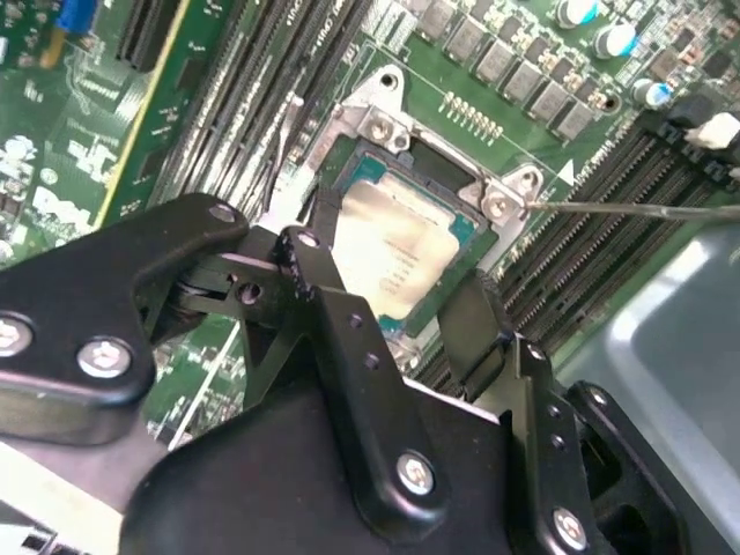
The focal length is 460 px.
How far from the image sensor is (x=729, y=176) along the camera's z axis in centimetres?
14.1

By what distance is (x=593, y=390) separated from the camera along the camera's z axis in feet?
0.382

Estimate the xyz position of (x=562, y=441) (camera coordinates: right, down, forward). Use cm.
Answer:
(3.8, 3.2, 8.8)

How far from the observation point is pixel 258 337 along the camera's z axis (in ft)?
0.356

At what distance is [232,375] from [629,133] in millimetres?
175

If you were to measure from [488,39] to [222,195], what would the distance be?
3.88 inches

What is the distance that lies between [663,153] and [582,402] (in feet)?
0.294

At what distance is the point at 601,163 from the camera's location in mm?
151

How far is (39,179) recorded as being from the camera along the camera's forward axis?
15.9cm

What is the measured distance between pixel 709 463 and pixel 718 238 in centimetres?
7.8

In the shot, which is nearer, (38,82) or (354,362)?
(354,362)

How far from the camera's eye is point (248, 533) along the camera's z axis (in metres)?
0.053

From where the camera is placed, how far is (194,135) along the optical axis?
148mm

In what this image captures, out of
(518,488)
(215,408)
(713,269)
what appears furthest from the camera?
(215,408)

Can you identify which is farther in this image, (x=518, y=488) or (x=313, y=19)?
(x=313, y=19)

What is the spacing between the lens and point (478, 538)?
6.7 centimetres

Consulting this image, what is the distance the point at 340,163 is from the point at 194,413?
0.132m

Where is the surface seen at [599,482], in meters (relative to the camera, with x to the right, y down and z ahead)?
(0.051, 0.046, 0.100)

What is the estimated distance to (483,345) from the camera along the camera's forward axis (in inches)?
5.01

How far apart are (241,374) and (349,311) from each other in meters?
0.123

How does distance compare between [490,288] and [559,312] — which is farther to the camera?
[559,312]

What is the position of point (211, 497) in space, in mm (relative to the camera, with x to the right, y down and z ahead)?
(-19, 27, 54)

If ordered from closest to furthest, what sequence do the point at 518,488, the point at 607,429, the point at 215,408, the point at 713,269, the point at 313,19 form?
the point at 518,488, the point at 607,429, the point at 313,19, the point at 713,269, the point at 215,408
